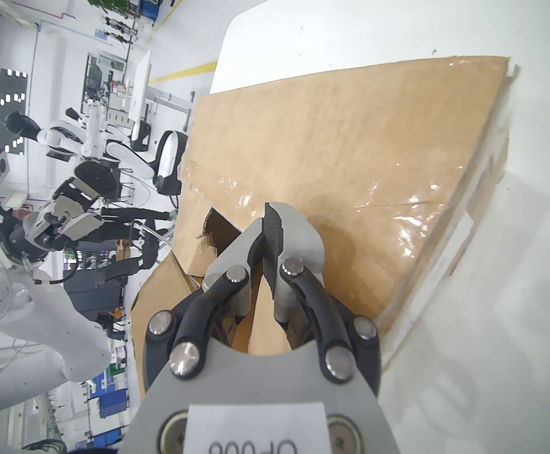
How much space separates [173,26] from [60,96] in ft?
10.153

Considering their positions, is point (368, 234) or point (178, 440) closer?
point (178, 440)

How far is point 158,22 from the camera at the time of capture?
4151mm

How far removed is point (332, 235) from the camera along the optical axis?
10.4 cm

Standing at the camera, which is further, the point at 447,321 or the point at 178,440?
the point at 447,321

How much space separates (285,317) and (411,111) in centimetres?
10.1

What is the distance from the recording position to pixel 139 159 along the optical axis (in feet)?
6.394

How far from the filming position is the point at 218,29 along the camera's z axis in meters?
2.047

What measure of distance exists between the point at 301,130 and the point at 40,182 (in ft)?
19.343

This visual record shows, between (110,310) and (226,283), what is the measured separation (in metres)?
5.318

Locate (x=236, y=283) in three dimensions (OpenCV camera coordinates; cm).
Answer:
(-1.2, 2.5, 8.2)

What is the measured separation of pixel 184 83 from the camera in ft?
9.026

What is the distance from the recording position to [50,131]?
126.7cm

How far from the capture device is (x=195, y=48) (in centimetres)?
253.1

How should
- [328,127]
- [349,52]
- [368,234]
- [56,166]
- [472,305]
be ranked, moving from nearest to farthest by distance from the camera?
1. [368,234]
2. [328,127]
3. [472,305]
4. [349,52]
5. [56,166]

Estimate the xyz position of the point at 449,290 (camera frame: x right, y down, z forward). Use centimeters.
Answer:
(17.6, 6.8, 18.4)

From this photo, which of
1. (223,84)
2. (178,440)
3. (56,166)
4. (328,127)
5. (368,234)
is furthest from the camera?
(56,166)

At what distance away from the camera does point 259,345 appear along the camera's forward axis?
0.465 feet

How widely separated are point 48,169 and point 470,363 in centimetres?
596.1

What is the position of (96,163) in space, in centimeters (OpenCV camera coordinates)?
(-26.0, -8.7, 30.8)

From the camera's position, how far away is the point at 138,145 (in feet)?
12.222

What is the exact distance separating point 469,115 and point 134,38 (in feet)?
22.603

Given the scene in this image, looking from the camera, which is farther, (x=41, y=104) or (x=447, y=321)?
(x=41, y=104)
